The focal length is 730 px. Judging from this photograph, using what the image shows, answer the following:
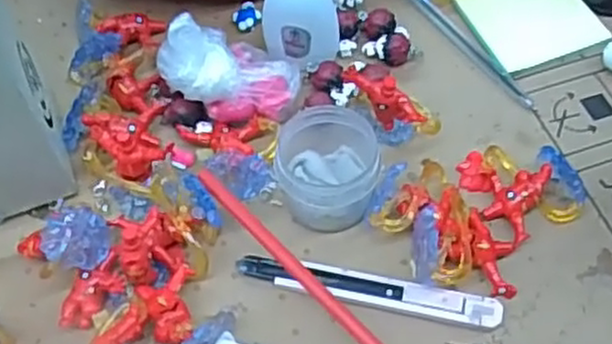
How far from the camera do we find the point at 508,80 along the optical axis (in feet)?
1.466

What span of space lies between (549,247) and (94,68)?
281 mm

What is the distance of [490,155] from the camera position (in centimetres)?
40.1

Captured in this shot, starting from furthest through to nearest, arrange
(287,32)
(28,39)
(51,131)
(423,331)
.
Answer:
(28,39) → (287,32) → (51,131) → (423,331)

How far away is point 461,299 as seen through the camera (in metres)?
0.357

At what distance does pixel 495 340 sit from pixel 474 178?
9.2cm

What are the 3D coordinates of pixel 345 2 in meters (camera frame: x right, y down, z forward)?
(0.026, -0.110, 0.470)

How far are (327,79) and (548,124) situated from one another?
13.4 cm

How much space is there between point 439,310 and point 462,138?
11.6 centimetres

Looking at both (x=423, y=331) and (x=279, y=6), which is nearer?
(x=423, y=331)

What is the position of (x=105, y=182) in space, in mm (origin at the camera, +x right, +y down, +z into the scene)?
(-112, 6, 413)

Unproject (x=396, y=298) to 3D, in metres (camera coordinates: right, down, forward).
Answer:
(0.045, 0.063, 0.362)

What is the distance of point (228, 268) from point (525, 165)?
0.177 m

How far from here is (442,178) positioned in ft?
1.320

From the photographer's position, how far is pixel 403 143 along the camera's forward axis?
0.425 meters

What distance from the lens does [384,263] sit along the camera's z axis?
1.255 feet

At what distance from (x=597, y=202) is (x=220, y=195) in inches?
8.10

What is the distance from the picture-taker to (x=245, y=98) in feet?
1.360

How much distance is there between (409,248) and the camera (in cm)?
38.6

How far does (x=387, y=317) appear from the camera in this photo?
358 millimetres

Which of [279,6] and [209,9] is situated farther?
[209,9]

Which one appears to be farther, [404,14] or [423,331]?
[404,14]

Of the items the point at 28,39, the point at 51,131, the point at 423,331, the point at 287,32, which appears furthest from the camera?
the point at 28,39
